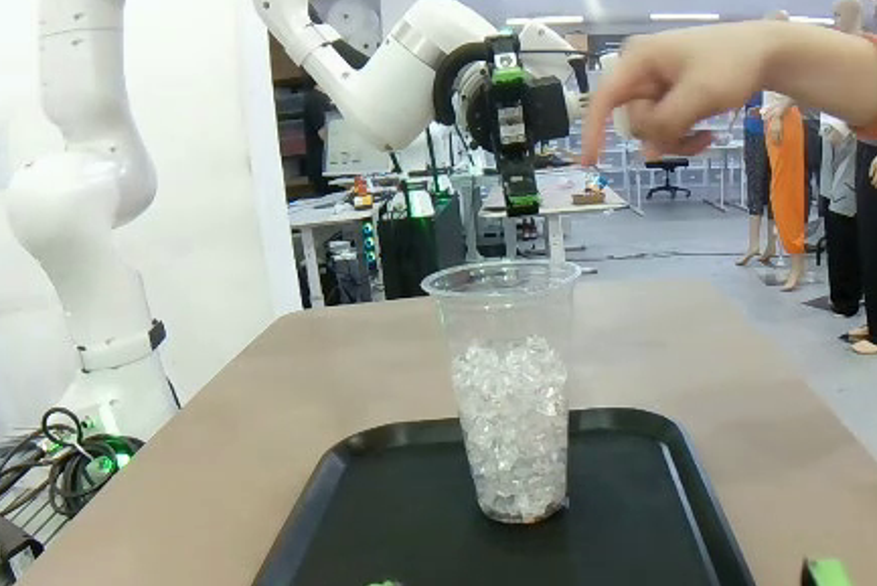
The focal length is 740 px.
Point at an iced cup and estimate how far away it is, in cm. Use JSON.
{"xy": [511, 384], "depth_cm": 39.9}
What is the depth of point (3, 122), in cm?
165.8
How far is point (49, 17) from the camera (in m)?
0.634
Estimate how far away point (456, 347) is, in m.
0.403
